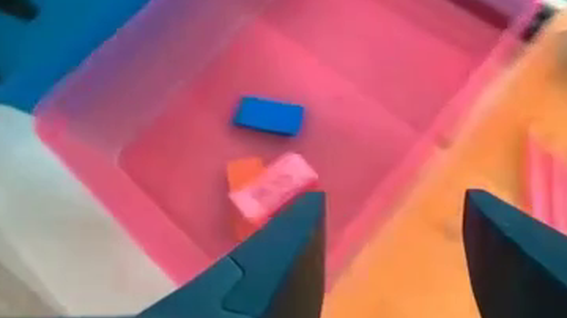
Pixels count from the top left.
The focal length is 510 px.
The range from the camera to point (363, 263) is 24.5 centimetres.
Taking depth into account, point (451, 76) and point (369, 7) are 8.3 centimetres apart.
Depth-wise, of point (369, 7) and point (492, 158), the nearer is point (492, 158).
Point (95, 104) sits 34.6 centimetres from the camera.
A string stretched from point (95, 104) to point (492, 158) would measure 25.5 centimetres.
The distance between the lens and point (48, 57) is 33.0 centimetres.
